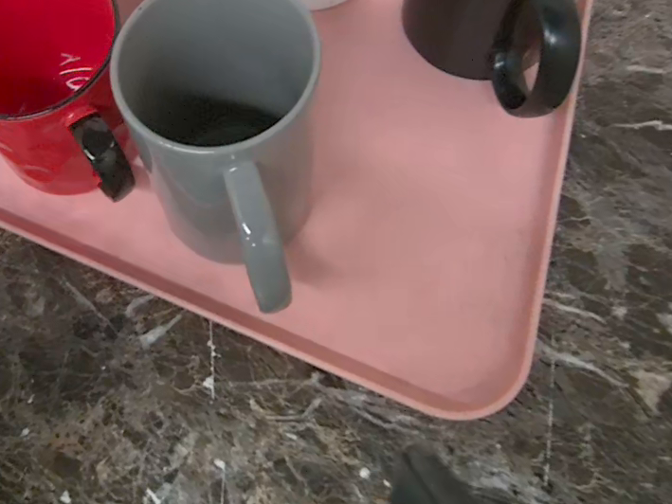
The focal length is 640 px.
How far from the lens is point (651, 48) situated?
0.386 m

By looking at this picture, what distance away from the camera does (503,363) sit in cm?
31.6

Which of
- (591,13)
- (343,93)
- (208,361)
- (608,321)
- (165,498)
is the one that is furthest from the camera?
(591,13)

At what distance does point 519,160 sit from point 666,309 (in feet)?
0.271

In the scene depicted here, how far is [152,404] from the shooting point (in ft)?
0.984

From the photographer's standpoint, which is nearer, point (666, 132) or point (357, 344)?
point (357, 344)

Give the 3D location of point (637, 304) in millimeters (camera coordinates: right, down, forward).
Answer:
(126, 17, 337)

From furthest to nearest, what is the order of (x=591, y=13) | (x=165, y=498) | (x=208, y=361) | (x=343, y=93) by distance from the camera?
(x=591, y=13)
(x=343, y=93)
(x=208, y=361)
(x=165, y=498)

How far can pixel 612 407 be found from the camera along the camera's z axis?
0.320 metres

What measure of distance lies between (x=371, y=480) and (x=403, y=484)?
0.206m

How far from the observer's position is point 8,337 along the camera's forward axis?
0.302 m

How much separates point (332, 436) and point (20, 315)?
159 millimetres

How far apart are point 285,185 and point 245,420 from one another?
0.106 m

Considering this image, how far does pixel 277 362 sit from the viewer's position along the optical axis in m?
0.313

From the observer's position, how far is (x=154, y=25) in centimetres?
24.5

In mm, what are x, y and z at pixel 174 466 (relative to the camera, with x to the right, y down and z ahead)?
(-73, 88, 293)

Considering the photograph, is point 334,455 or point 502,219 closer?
point 334,455

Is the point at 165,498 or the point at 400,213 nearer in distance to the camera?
the point at 165,498

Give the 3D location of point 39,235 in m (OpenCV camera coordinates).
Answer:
(-0.154, -0.006, 0.312)

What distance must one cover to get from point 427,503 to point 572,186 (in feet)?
0.935

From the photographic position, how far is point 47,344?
30.3cm

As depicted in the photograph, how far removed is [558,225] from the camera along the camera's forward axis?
13.65 inches

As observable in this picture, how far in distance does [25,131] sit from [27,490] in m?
0.151
